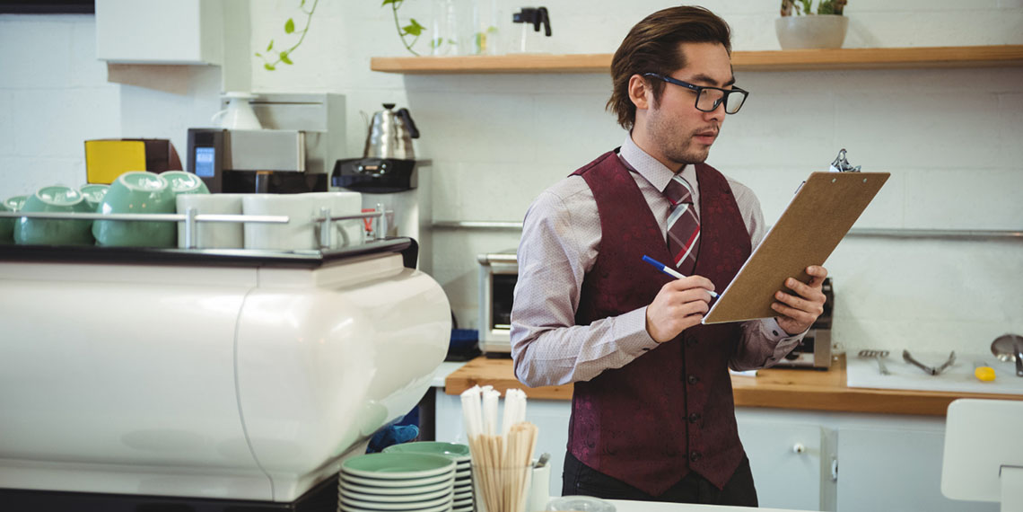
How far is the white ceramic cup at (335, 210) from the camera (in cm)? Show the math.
Endpoints: (305, 195), (361, 195)
Physical size ≈ 7.5 cm
Size in pixels = 361 - 305 = 56 px
Focal length ≈ 950 px
Distance = focal length × physical size / size in pixels = 950 × 7.5 / 56 = 127.2 cm
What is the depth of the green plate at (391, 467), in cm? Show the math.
Endpoints: (341, 466), (454, 465)
Physical size ≈ 14.2 cm
Size in pixels = √((454 - 341)² + (466 - 465)²) = 113 px
Distance = focal length × physical size / size in pixels = 950 × 14.2 / 113 = 119.4 cm
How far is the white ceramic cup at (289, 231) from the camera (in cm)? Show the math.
Endpoints: (243, 225), (315, 225)
Physical size ≈ 8.9 cm
Size in pixels = 315 - 243 = 72 px
Distance = focal length × physical size / size in pixels = 950 × 8.9 / 72 = 117.4 cm
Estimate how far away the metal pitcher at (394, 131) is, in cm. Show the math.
Endpoints: (366, 134), (420, 134)
Physical size ≈ 17.3 cm
Size in pixels = 420 - 366 = 54 px
Distance = focal length × physical size / size in pixels = 950 × 17.3 / 54 = 304.4 cm
